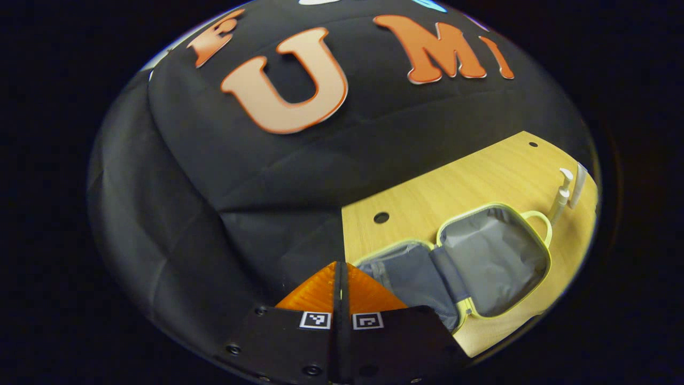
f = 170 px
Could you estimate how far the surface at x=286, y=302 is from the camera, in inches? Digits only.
3.1
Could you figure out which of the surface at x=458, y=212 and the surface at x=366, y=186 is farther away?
surface at x=366, y=186
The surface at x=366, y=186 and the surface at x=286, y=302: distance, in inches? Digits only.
23.7
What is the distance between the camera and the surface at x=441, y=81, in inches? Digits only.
13.7
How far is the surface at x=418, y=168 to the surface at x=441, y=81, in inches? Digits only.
15.5
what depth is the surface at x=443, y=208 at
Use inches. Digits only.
19.6
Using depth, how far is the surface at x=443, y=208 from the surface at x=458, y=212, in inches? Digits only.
2.3
